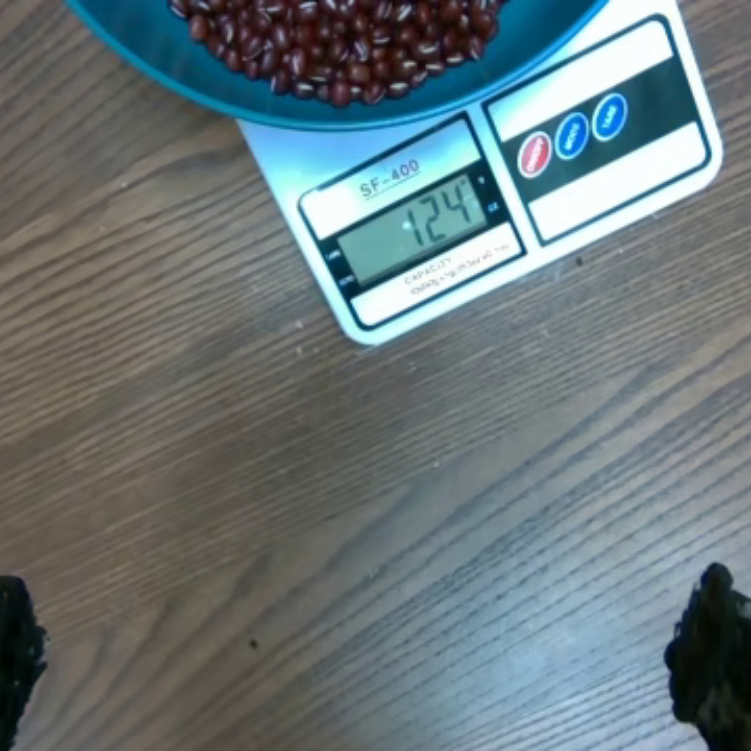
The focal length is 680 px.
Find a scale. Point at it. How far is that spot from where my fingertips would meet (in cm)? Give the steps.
Where the fingertips would meet: at (363, 617), depth ≈ 9.5 cm
Scale: at (439, 205), depth ≈ 24.7 cm
Forward = object depth - fingertip depth = 24.7 - 9.5 = 15.2 cm
Right of the fingertips ≈ 2.6 cm
Down from the fingertips ≈ -9.6 cm
Distance = √(forward² + right² + down²) = √(15.2² + 2.6² + (-9.6)²) = 18.2 cm
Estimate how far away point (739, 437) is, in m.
0.277
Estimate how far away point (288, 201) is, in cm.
24.7
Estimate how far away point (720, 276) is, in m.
0.266
